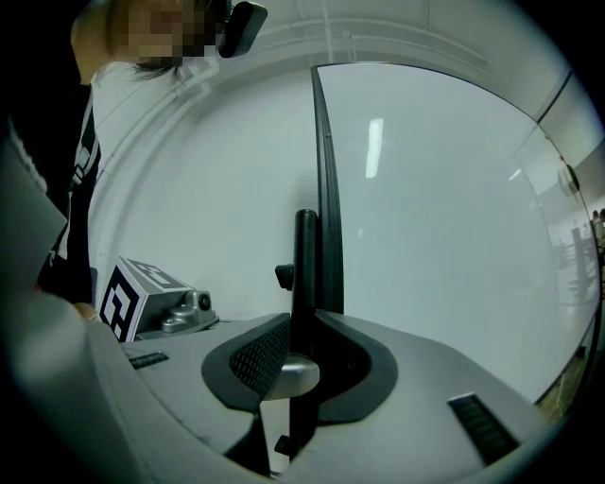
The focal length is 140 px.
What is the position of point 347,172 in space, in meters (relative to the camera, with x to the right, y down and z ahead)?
(0.154, -0.240, 0.466)

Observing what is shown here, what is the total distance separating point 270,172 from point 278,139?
0.21 metres

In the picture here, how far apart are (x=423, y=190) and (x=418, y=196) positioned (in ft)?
0.12

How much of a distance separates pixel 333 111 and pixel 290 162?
0.42 metres

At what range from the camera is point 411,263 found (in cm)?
34.9

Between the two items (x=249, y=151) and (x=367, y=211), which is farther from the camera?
(x=249, y=151)

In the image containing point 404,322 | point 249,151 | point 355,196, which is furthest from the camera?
point 249,151

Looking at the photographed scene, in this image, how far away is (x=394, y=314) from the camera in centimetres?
32.5

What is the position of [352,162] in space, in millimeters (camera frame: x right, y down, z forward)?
(179, -290, 476)

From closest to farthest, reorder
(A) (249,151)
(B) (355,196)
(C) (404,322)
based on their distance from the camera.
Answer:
1. (C) (404,322)
2. (B) (355,196)
3. (A) (249,151)

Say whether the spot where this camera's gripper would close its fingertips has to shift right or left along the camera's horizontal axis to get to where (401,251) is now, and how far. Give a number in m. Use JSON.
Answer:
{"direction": "right", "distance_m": 0.285}

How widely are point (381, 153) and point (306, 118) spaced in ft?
1.41

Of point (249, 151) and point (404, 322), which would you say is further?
point (249, 151)

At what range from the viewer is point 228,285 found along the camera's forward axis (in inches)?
17.28

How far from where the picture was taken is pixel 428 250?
343 millimetres

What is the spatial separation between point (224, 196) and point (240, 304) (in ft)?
1.43

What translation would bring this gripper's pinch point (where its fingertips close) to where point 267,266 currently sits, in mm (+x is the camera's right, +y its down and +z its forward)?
(-106, 26, 327)

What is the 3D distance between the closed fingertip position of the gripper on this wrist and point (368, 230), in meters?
0.36

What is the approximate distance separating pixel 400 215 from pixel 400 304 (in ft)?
0.87

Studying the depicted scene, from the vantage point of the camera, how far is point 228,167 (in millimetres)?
598

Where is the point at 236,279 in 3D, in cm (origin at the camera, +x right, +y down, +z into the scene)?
(-22.0, 12.8, 43.9)

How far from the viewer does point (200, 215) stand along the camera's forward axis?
54.9cm

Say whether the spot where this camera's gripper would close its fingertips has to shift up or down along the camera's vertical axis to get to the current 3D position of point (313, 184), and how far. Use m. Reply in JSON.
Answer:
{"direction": "up", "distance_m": 0.248}

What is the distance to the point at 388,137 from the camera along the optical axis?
19.09 inches

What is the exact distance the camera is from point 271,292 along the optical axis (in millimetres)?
410

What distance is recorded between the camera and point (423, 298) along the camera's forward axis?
0.32 metres
